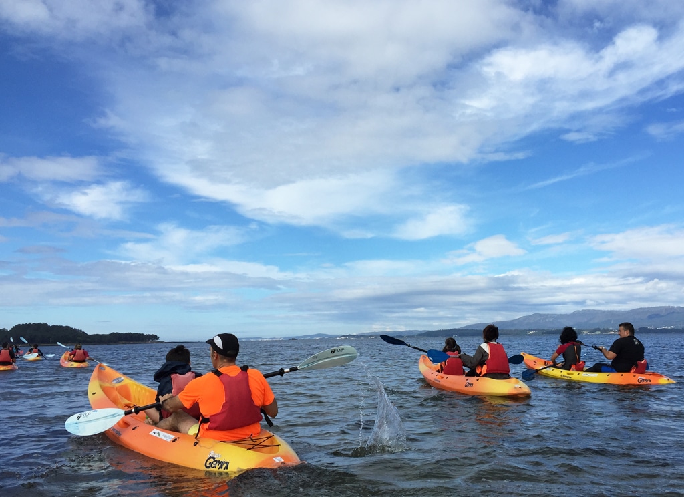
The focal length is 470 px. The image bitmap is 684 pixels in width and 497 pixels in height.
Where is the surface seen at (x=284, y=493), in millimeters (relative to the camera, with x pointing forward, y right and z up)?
(5055, -624, -2644)

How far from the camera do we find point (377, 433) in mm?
7848

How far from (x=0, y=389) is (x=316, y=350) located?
4092cm

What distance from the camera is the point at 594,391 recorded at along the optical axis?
1270 centimetres

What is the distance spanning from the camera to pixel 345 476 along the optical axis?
224 inches

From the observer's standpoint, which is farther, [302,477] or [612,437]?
[612,437]

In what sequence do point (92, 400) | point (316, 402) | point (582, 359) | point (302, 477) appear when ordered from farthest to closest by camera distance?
point (582, 359) > point (316, 402) > point (92, 400) > point (302, 477)

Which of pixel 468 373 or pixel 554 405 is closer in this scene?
pixel 554 405

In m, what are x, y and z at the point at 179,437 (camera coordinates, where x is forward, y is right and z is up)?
(6.36, -2.21, -2.57)

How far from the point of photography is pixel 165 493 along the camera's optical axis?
5.33m

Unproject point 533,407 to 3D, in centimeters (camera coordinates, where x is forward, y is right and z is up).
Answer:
(1045, 427, -354)

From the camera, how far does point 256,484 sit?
5230mm

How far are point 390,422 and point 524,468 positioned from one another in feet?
9.26

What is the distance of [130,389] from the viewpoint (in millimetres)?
9758

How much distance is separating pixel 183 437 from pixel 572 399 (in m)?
9.43

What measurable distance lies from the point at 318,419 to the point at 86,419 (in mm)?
4503

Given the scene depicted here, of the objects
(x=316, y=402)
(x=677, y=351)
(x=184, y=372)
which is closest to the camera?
(x=184, y=372)

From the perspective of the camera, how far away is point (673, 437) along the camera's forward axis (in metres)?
7.39

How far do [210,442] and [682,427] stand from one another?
25.9 ft

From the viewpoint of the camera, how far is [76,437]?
28.1 ft

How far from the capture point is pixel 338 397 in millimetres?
12797

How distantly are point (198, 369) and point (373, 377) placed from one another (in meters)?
12.0

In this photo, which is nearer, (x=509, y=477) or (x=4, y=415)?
(x=509, y=477)
